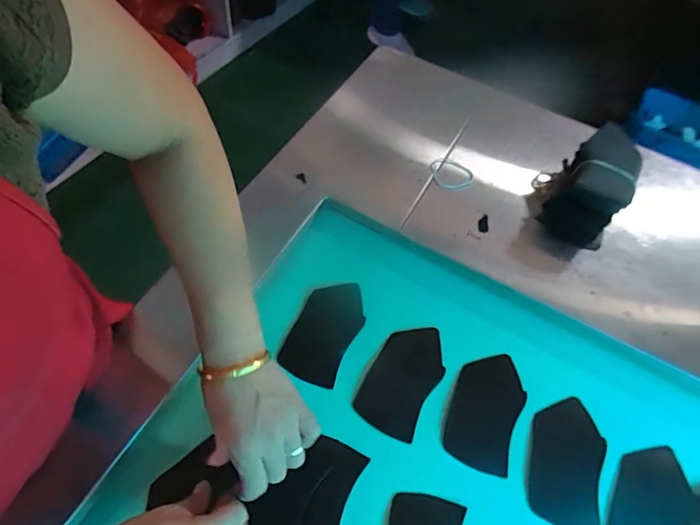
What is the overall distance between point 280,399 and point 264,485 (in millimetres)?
72

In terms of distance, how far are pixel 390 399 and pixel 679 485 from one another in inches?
12.28

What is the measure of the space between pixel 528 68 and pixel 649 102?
0.720 meters

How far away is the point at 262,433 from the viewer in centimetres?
40.1

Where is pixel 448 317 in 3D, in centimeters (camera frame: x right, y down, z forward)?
(11.9, 6.6, 56.8)

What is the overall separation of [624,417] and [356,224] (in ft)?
1.236

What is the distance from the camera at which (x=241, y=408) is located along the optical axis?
0.397 meters

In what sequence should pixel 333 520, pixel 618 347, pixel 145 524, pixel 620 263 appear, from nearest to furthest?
pixel 145 524 < pixel 333 520 < pixel 618 347 < pixel 620 263

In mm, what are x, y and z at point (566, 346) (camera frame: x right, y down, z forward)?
(251, 97, 543)

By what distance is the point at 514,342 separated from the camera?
552 millimetres

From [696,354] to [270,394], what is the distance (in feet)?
1.649

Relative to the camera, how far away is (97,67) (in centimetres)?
31.0

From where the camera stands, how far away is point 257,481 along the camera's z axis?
0.397 m

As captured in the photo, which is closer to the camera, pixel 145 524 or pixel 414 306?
pixel 145 524

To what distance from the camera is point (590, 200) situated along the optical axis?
57.9cm

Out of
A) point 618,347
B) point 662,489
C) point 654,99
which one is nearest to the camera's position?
point 662,489

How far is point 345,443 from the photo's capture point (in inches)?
19.09

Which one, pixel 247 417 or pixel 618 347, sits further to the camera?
pixel 618 347

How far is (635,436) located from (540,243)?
10.23 inches

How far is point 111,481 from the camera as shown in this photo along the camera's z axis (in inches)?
17.46

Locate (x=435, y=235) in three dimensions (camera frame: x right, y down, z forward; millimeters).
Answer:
(113, -36, 624)

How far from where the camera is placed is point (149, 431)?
0.466 meters
